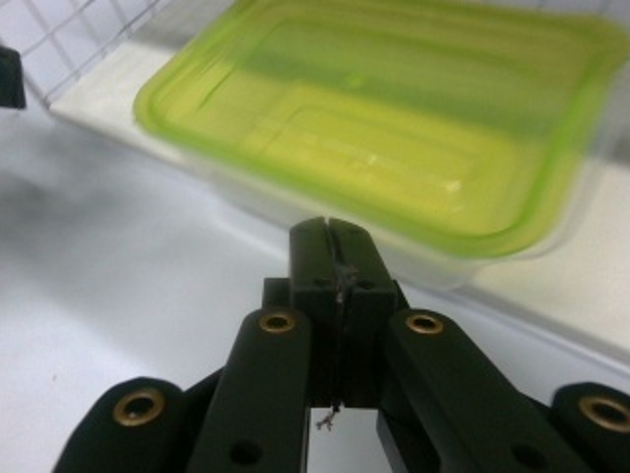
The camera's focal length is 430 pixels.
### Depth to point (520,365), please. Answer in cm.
Depth: 16 centimeters.

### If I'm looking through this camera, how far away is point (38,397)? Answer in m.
Depth: 0.17 meters.

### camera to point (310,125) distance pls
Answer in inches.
Close to 8 inches.

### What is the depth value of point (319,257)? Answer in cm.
That's 9 centimeters.

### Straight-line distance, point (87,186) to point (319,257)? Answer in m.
roughly 0.19 meters

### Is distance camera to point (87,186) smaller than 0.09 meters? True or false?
false

